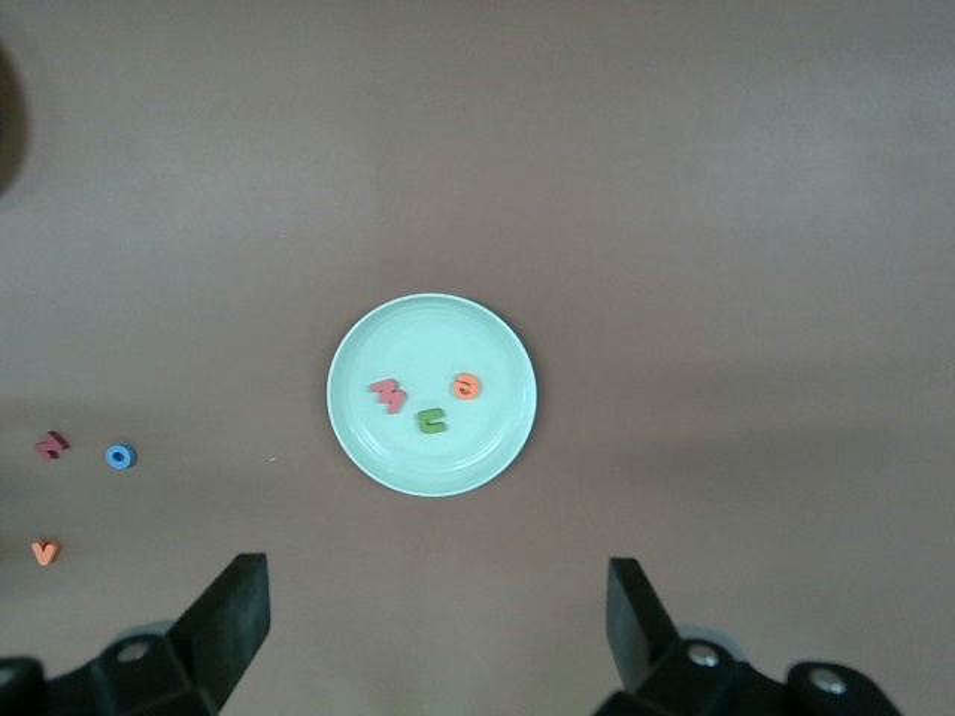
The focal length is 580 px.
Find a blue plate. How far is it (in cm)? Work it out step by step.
Position in the image: (433, 431)
Edges: (327, 395), (536, 395)
Size in pixels = 536 - 327 = 209 px
True size ≈ 19.9 cm
Depth = focal length × true size / size in pixels = 580 × 19.9 / 209 = 55.2 cm
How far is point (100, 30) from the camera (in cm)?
51.4
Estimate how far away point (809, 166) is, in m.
0.53
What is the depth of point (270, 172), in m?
0.54
